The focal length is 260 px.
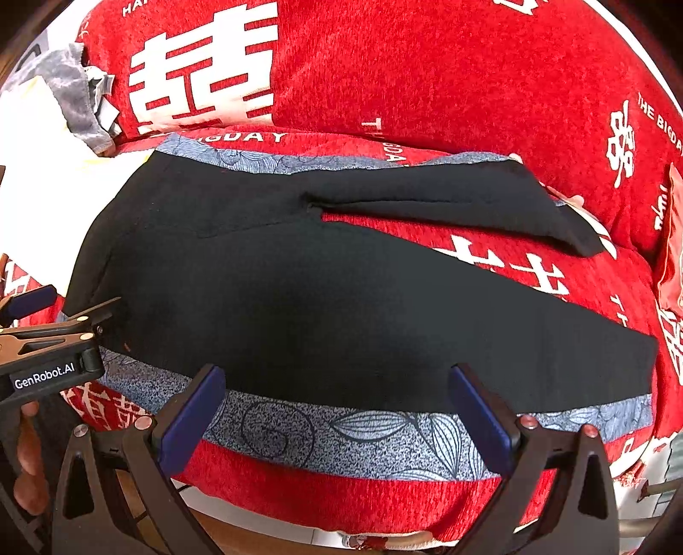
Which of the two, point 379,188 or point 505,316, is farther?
point 379,188

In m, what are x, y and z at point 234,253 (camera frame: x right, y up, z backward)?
(-0.085, 0.032, -0.209)

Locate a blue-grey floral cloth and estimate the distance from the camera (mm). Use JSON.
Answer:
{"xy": [363, 444], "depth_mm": 151}

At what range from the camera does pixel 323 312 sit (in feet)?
0.603

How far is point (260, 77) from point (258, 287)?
1.302 ft

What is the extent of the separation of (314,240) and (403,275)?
7.6 cm

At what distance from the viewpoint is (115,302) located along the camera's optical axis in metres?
0.121

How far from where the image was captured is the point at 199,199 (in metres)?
0.266

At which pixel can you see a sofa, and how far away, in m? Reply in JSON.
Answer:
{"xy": [427, 107], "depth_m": 0.317}

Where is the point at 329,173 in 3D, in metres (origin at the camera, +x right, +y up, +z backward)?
(-0.006, 0.109, -0.226)

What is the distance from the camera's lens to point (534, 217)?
226mm

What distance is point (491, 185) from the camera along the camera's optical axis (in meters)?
0.228

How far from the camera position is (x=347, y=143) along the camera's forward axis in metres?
0.388

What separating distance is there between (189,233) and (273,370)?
15.8 cm

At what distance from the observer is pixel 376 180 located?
22.5 cm

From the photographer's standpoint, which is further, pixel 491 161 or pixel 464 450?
pixel 491 161

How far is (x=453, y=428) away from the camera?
0.152 meters

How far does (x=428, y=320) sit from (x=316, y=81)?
0.401m

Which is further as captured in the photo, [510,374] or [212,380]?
[510,374]
